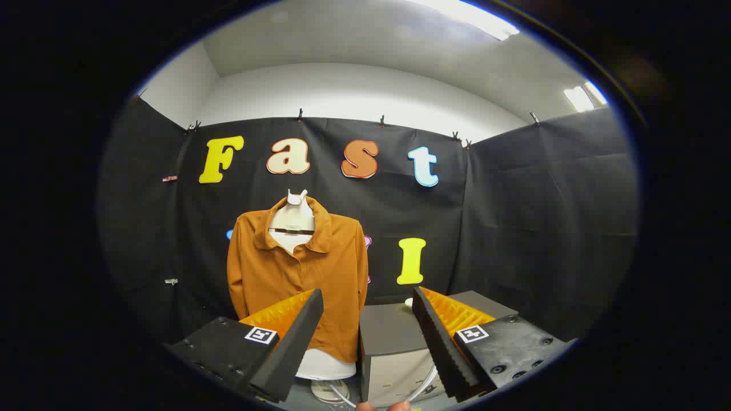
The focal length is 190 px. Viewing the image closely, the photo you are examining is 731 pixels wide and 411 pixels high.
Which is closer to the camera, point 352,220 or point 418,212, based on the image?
point 352,220

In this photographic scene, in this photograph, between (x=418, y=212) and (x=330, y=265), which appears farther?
(x=418, y=212)

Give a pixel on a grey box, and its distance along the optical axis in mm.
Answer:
[391, 337], 439 mm

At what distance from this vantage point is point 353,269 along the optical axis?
53.0cm

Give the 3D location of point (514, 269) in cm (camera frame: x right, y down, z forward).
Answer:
(87.7, 39.3, 82.3)

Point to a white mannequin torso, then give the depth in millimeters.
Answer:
(294, 217), 538 millimeters

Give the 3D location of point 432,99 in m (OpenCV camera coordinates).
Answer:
(0.562, -1.166, 1.313)

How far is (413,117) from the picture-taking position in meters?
1.234

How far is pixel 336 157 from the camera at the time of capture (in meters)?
1.019

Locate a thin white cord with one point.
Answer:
(425, 383)

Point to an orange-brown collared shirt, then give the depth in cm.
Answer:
[297,268], 48.1 cm

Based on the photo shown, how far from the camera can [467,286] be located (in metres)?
1.126

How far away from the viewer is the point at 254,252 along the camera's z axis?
480 millimetres

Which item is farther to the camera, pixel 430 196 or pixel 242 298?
pixel 430 196

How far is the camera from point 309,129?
3.313 ft

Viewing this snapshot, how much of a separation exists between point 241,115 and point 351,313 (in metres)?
1.503

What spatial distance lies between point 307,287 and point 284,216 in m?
0.254

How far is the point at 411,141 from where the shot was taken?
3.831 feet

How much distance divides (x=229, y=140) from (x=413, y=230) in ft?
4.437

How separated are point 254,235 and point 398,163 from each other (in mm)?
927

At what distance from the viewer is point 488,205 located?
1109 millimetres
